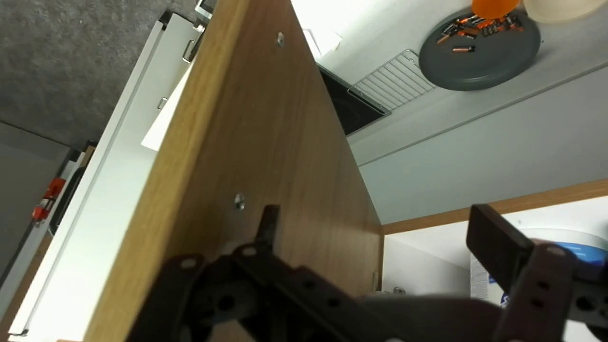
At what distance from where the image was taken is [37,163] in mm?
4585

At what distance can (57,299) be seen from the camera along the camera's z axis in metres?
1.424

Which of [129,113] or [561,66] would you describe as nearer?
[561,66]

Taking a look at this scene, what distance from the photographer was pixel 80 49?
2.754 meters

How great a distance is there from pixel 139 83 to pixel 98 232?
0.849 m

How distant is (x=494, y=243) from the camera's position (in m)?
0.136

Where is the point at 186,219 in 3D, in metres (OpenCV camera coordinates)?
(-0.040, 0.016, 0.117)

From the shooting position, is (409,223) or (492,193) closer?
(409,223)

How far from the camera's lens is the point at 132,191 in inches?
67.07

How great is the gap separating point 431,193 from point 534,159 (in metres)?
0.265

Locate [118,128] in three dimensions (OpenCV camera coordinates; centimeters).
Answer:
(-95.4, -21.9, 177.6)

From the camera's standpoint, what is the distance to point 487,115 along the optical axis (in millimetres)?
895

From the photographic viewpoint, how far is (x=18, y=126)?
4.307 metres

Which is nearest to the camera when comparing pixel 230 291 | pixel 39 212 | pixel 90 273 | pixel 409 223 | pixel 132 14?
pixel 230 291

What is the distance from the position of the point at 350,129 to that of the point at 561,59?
647 millimetres

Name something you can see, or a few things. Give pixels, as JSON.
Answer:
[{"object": "door", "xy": [294, 156]}]

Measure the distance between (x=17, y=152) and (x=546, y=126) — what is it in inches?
222.00

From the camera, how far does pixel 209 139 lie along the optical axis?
131 millimetres
